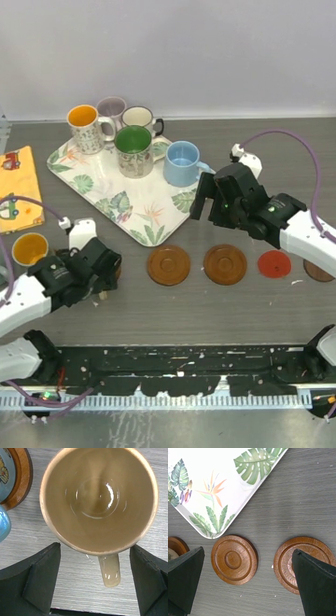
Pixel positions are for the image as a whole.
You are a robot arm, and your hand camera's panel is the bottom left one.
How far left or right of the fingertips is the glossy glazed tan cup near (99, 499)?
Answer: right: 0.005m
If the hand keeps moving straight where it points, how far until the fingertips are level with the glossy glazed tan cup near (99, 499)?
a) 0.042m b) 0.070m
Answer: b
